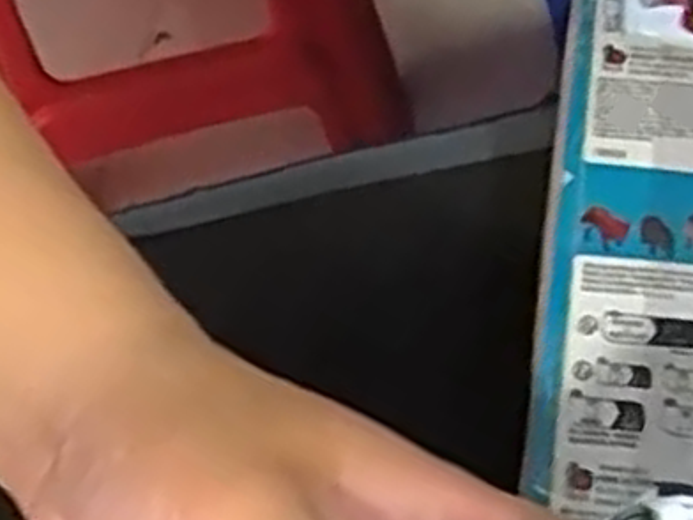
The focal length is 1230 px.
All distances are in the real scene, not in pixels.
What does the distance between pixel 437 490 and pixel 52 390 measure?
0.093 metres

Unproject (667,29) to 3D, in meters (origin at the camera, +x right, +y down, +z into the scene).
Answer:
(0.099, -0.071, 0.366)

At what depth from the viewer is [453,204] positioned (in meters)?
0.503

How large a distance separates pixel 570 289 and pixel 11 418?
0.157 metres

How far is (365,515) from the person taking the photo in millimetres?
280

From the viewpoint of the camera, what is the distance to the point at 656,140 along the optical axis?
0.379 meters

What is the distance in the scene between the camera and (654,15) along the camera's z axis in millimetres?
363

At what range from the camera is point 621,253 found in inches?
14.43

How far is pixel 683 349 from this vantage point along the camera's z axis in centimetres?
34.9

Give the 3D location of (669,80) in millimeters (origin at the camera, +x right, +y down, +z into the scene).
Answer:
(106, -59, 391)

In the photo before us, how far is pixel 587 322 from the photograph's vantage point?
14.14 inches

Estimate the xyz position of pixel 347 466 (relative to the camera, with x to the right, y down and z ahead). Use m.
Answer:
(0.001, 0.046, 0.283)

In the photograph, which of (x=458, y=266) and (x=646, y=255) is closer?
(x=646, y=255)

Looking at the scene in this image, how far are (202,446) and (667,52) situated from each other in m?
0.211

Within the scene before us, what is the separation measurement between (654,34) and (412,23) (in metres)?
1.024

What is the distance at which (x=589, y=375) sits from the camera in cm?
35.2

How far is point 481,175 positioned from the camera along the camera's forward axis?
51.4cm

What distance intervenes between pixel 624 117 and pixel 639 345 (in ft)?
0.257

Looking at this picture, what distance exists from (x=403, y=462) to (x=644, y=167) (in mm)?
141
